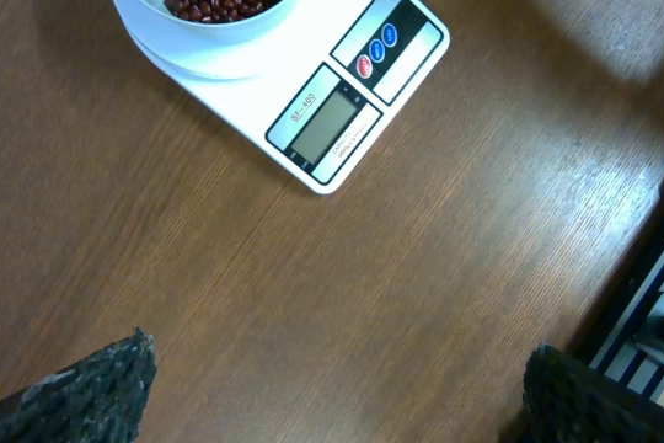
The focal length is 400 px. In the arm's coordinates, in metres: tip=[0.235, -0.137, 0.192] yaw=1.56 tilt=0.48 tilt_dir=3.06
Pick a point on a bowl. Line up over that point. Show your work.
Bowl: pixel (245, 30)
Going straight down, the gripper lands at: (334, 273)
Gap right in the picture ≈ -0.055 m
Gap up in the picture ≈ 0.147 m
Picture right, in the arm's axes = (cos(yaw), sin(yaw)) = (cos(1.56), sin(1.56)) = (0.011, 1.000)
Picture up, in the arm's axes = (-sin(yaw), cos(yaw)) = (-1.000, 0.011)
Move = gap right * picture right + gap up * picture up = -0.055 * (0.011, 1.000) + 0.147 * (-1.000, 0.011) = (-0.148, -0.053) m
Goal = tip + move = (0.235, -0.137) + (-0.148, -0.053) = (0.087, -0.190) m
Distance to move = sqrt((-0.148)^2 + (-0.053)^2) = 0.157 m
Already lined up (within 0.02 m)? 0.157 >= 0.02, so no
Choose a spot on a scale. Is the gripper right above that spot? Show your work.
Scale: pixel (311, 85)
Going straight down, the gripper lands at: (334, 273)
Gap right in the picture ≈ -0.017 m
Gap up in the picture ≈ 0.132 m
Picture right, in the arm's axes = (cos(yaw), sin(yaw)) = (cos(1.56), sin(1.56)) = (0.011, 1.000)
Picture up, in the arm's axes = (-sin(yaw), cos(yaw)) = (-1.000, 0.011)
Move = gap right * picture right + gap up * picture up = -0.017 * (0.011, 1.000) + 0.132 * (-1.000, 0.011) = (-0.132, -0.016) m
Goal = tip + move = (0.235, -0.137) + (-0.132, -0.016) = (0.103, -0.153) m
Distance to move = sqrt((-0.132)^2 + (-0.016)^2) = 0.133 m
Lined up (within 0.02 m)? 0.133 >= 0.02, so no
